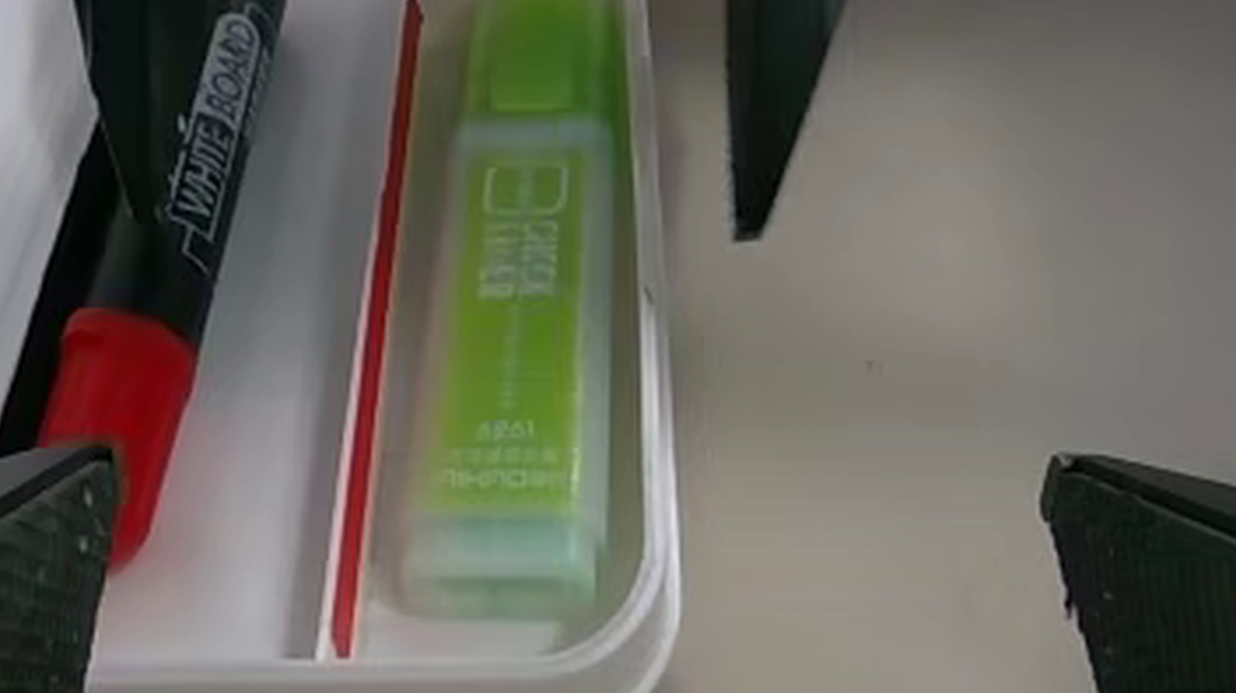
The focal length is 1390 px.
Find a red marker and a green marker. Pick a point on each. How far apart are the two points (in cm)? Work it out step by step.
Red marker: pixel (134, 337), depth ~ 18.9 cm
Green marker: pixel (509, 470), depth ~ 17.1 cm
Offset in the image plane ~ 5.4 cm
Depth offset = 18.9 - 17.1 = 1.8 cm
Straight-line distance = sqrt(offset in the image plane**2 + depth offset**2) = sqrt(5.4**2 + 1.8**2) = 5.7 cm
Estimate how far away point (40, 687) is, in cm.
8.7
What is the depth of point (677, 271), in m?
0.21
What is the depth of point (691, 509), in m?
0.18
